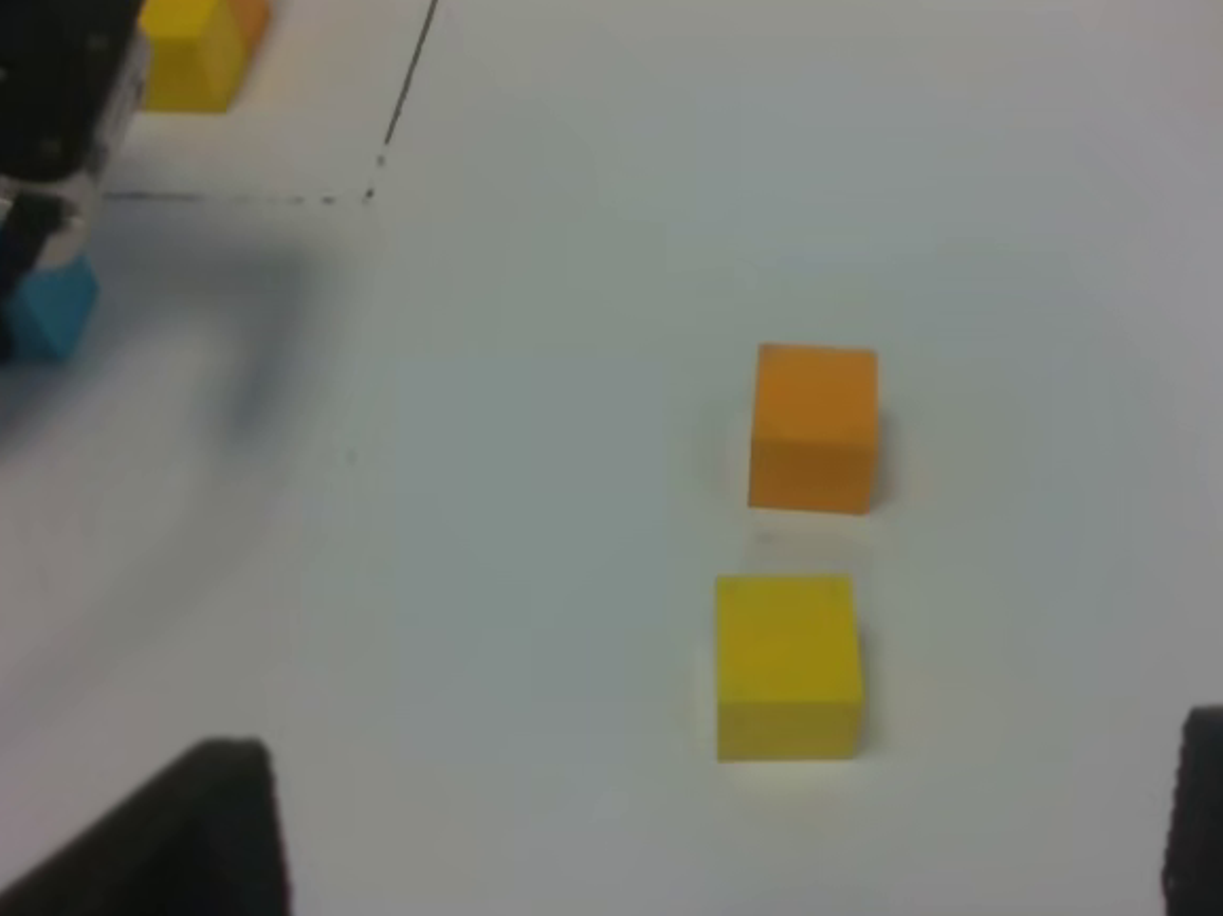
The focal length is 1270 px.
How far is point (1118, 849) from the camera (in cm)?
34.9
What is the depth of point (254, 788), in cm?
11.3
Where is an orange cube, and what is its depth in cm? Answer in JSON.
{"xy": [815, 426], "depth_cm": 40.2}
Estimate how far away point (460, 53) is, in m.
0.602
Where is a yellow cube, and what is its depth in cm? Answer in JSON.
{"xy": [790, 680], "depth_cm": 35.1}
